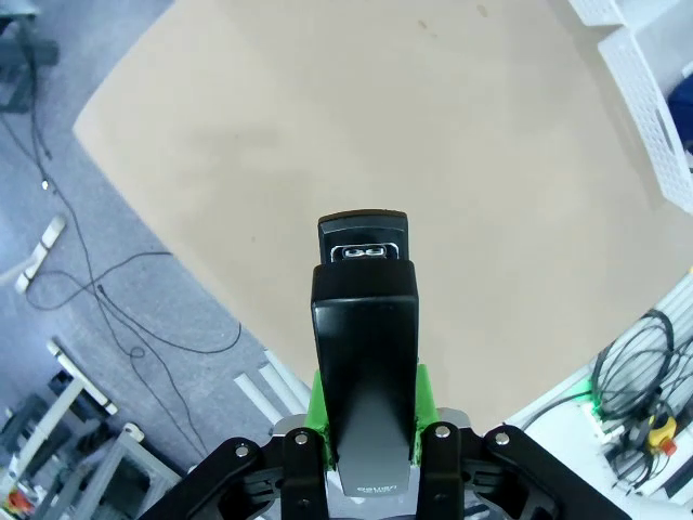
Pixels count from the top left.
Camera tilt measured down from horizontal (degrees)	69
